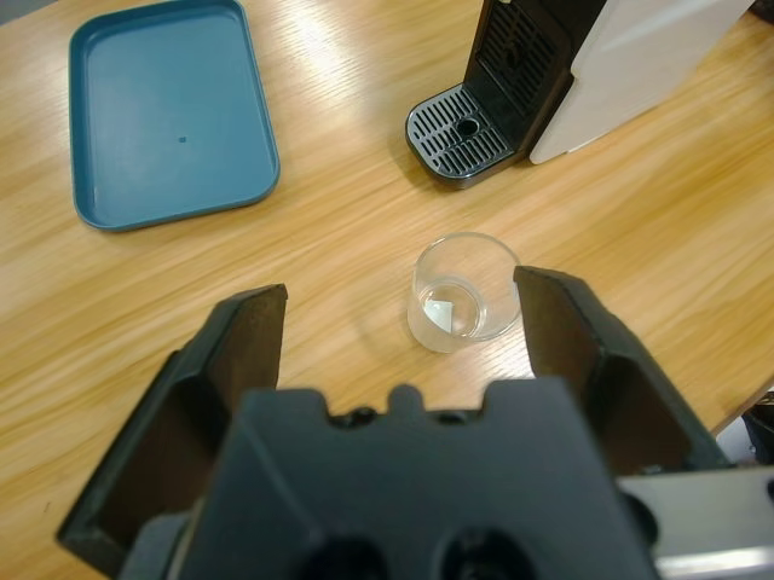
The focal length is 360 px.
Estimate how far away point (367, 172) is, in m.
0.326
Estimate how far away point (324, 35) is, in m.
0.359
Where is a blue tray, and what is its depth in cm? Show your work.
Position in the image: (169, 110)
Endpoints: (69, 132), (262, 91)
Span in the image = sqrt((262 - 69)^2 + (132 - 91)^2) = 197 px
Real span: about 17.3 cm
Depth = focal length * real span / span in the image = 360 * 17.3 / 197 = 31.6 cm
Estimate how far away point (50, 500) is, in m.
0.251
